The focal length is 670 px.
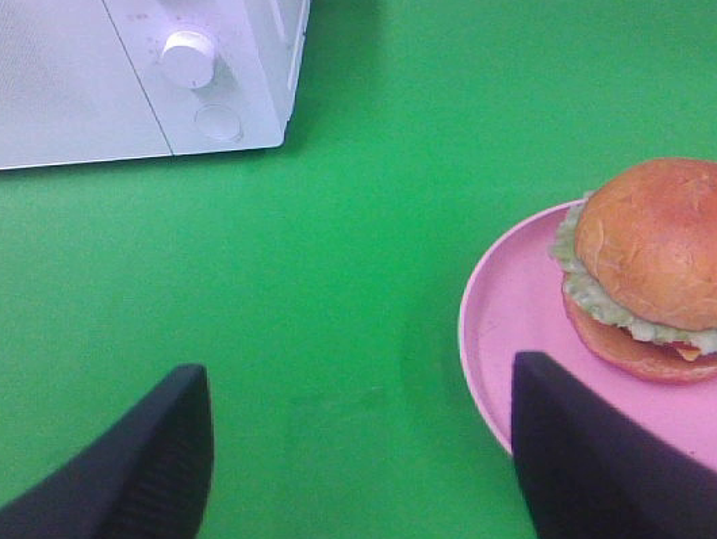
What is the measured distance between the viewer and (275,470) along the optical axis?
369 millimetres

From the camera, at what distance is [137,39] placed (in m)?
0.453

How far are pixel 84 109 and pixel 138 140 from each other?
45 millimetres

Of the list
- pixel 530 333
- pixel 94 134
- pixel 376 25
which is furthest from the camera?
pixel 376 25

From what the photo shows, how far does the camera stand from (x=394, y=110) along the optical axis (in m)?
0.556

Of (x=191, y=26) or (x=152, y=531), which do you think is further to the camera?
(x=191, y=26)

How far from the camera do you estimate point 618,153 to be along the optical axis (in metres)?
0.497

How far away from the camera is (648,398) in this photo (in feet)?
1.237

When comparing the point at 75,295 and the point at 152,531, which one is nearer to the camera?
the point at 152,531

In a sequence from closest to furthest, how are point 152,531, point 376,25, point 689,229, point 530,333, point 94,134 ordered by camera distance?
1. point 152,531
2. point 689,229
3. point 530,333
4. point 94,134
5. point 376,25

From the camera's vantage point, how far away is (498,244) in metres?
0.433

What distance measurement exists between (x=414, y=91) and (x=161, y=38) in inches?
8.56

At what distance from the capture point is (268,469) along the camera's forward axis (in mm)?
370

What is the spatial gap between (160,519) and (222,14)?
41.1cm

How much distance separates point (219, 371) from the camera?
41.2 centimetres

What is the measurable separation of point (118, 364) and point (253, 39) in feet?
0.755

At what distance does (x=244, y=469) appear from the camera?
0.372 metres

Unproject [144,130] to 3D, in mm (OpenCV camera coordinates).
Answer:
(-165, -107, 515)

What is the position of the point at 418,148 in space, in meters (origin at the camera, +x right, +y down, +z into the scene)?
(0.047, -0.095, 0.523)

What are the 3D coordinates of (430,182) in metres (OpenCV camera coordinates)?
(0.054, -0.065, 0.498)

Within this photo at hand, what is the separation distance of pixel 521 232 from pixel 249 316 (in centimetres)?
18.4

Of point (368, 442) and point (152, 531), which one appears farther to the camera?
point (368, 442)

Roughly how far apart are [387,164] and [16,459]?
0.311m
